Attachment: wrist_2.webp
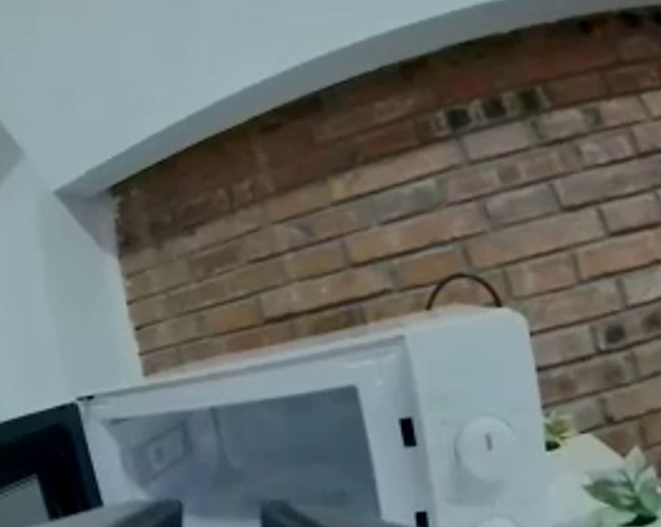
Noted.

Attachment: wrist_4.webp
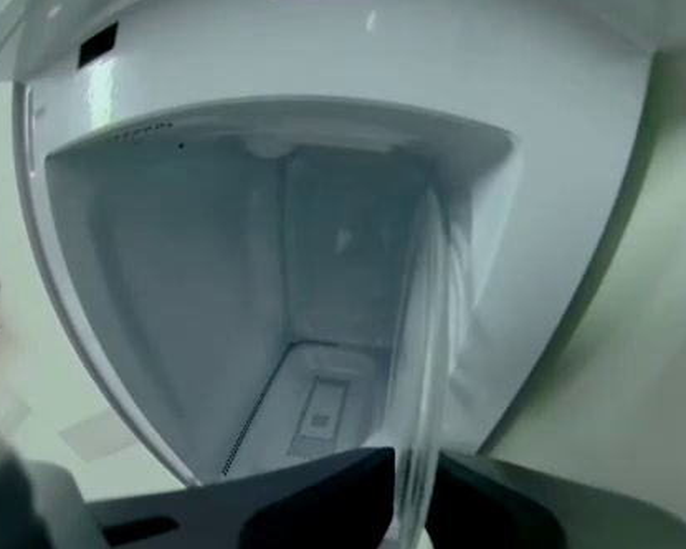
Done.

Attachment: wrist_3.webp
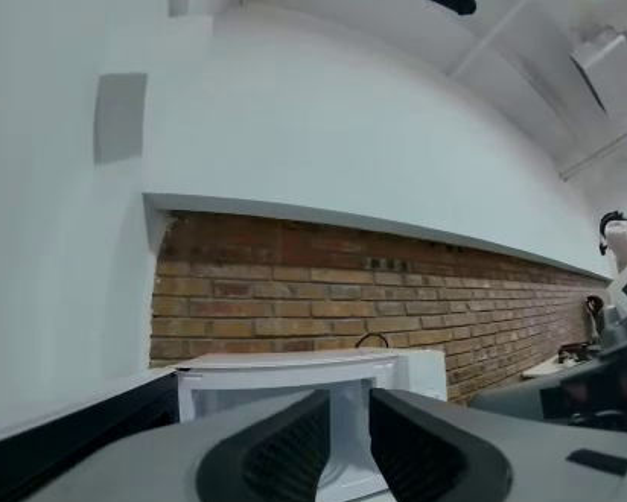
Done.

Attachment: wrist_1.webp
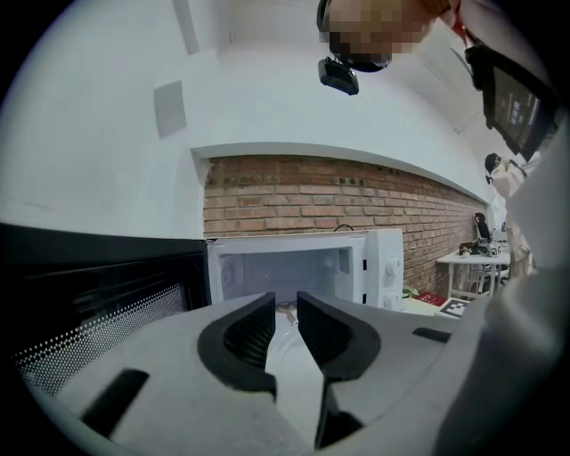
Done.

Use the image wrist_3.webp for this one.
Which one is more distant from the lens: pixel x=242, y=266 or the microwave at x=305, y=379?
Depth comparison of pixel x=242, y=266 and the microwave at x=305, y=379: the farther is pixel x=242, y=266.
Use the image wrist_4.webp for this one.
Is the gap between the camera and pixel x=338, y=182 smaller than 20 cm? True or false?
false
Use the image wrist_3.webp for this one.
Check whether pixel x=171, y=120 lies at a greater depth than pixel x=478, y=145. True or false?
false
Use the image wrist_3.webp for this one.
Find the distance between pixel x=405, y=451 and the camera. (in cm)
The range from the camera to pixel x=405, y=451 is 6.4 cm.
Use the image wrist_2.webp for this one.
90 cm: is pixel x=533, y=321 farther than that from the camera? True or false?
false
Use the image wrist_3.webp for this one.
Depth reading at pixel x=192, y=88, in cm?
The scene depth at pixel x=192, y=88 is 69.9 cm.
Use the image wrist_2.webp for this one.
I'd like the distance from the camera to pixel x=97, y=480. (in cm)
The estimated depth of pixel x=97, y=480 from the camera is 31.3 cm.
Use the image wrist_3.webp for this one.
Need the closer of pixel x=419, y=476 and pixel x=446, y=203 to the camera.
Looking at pixel x=419, y=476 and pixel x=446, y=203, what sits nearer the lens is pixel x=419, y=476.
